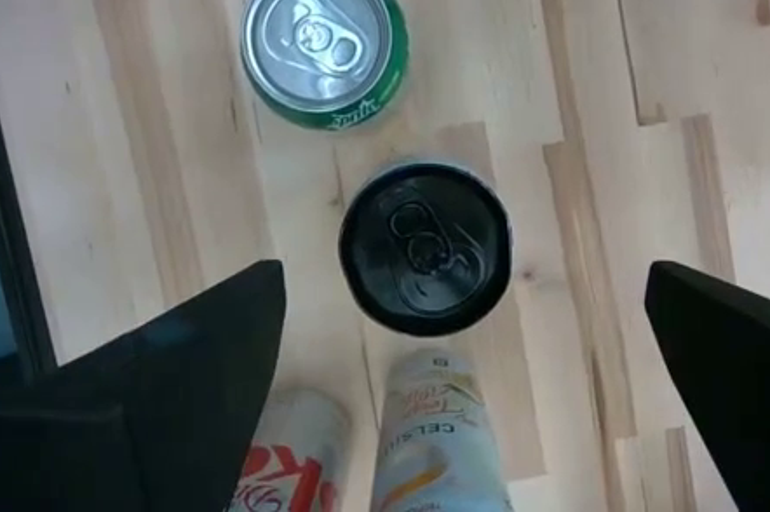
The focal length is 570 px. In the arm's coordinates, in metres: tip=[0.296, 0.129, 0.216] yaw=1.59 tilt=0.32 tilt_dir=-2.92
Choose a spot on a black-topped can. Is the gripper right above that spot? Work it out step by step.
Black-topped can: at (425, 249)
Going straight down, the gripper lands at: (474, 242)
Offset right in the picture ~ -0.015 m
Offset up in the picture ~ -0.003 m
Picture right, in the arm's axes = (cos(yaw), sin(yaw)) = (cos(1.59), sin(1.59)) = (-0.019, 1.000)
Picture up, in the arm's axes = (-sin(yaw), cos(yaw)) = (-1.000, -0.019)
Move = offset right * picture right + offset up * picture up = -0.015 * (-0.019, 1.000) + (-0.003) * (-1.000, -0.019) = (0.003, -0.015) m
Goal = tip + move = (0.296, 0.129) + (0.003, -0.015) = (0.299, 0.114) m
Length of the move = sqrt(0.003**2 + (-0.015)**2) = 0.015 m
Lined up (within 0.02 m)? 0.015 < 0.02, so yes
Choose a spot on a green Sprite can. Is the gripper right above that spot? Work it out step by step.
Green Sprite can: at (323, 39)
Going straight down, the gripper lands at: (474, 242)
Offset right in the picture ~ -0.054 m
Offset up in the picture ~ 0.069 m
Picture right, in the arm's axes = (cos(yaw), sin(yaw)) = (cos(1.59), sin(1.59)) = (-0.019, 1.000)
Picture up, in the arm's axes = (-sin(yaw), cos(yaw)) = (-1.000, -0.019)
Move = offset right * picture right + offset up * picture up = -0.054 * (-0.019, 1.000) + 0.069 * (-1.000, -0.019) = (-0.068, -0.055) m
Goal = tip + move = (0.296, 0.129) + (-0.068, -0.055) = (0.228, 0.074) m
Length of the move = sqrt((-0.068)**2 + (-0.055)**2) = 0.087 m
Lined up (within 0.02 m)? 0.087 >= 0.02, so no
